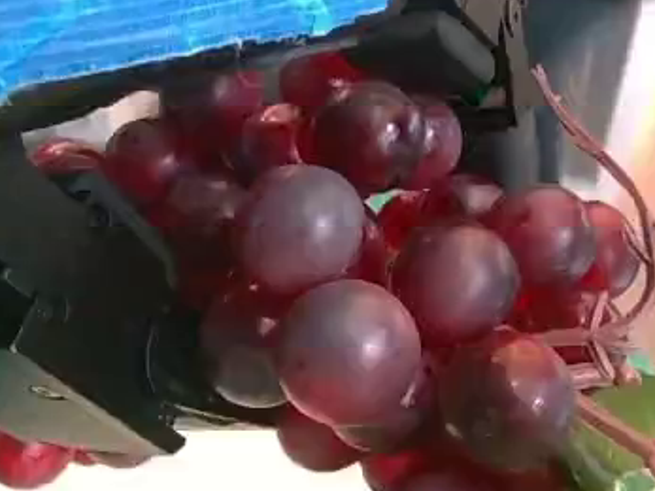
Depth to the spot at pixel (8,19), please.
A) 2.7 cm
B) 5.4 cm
B
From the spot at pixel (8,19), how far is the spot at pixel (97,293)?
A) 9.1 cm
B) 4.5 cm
B
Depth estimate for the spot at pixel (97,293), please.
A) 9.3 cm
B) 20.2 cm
A
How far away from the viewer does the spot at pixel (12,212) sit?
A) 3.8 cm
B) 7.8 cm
B
